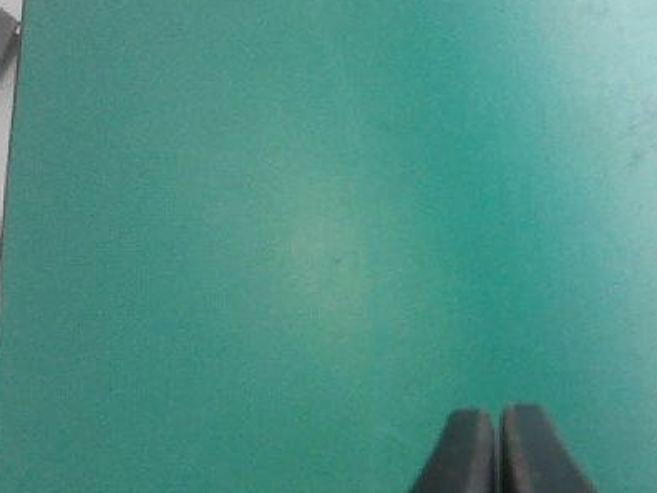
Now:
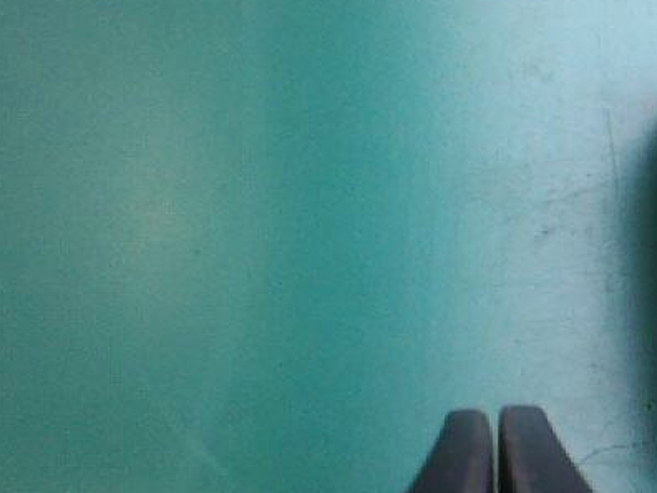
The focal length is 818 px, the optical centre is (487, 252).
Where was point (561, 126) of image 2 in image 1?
[628, 54]
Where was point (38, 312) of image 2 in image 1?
[229, 345]
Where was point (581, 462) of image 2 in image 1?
out of view
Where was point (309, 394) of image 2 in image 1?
[462, 356]
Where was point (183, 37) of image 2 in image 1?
[279, 82]
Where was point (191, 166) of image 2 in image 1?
[315, 190]
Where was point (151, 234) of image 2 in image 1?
[298, 257]
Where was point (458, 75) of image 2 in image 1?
[521, 37]
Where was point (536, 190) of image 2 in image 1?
[619, 120]
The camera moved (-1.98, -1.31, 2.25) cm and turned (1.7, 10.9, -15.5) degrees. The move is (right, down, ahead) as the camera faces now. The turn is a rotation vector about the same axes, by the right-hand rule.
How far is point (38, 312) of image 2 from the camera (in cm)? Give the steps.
Match in image 1: (229, 345)
Lens distortion: small
Corrected for the turn = (229, 345) rotated by (-1.7, -10.9, 15.5) degrees = (24, 277)
Shift in y = 277 − 312 = -35 px
Pixels from centre = 277 − 252 = 25 px
Depth = (focal length × move down − pixels from centre × move ahead) / shift = (818 × (-1.31) − 25 × 2.25) / (-35) = (-1071.58 − 56.25) / (-35) = -1127.83 / (-35) = 32.2 cm
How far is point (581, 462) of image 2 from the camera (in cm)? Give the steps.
Match in image 1: out of view, so can't triangulate
Estimated depth ≈ 30.1 cm
